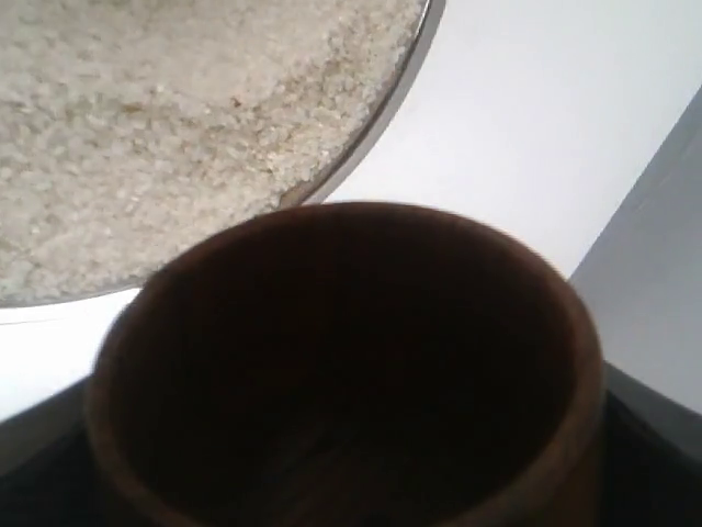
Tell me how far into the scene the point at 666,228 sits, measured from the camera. 52.1 cm.
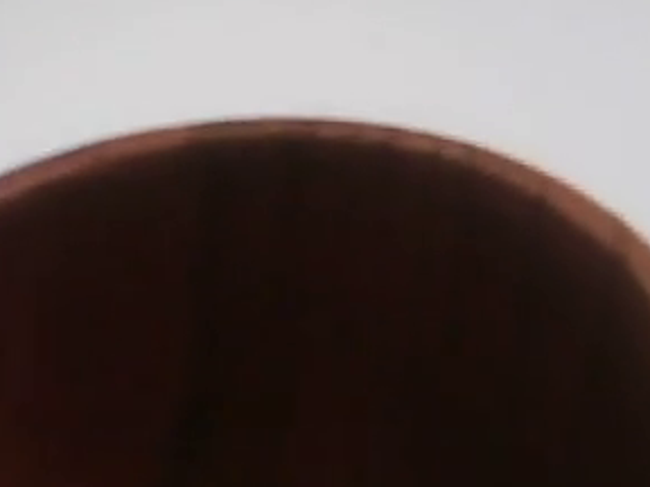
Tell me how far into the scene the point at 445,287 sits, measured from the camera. 9.7 cm.
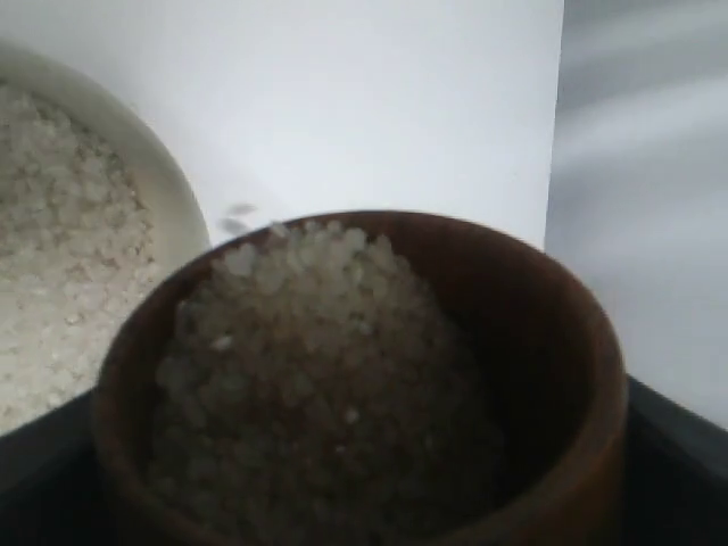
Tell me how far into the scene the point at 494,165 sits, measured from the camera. 50.9 cm.
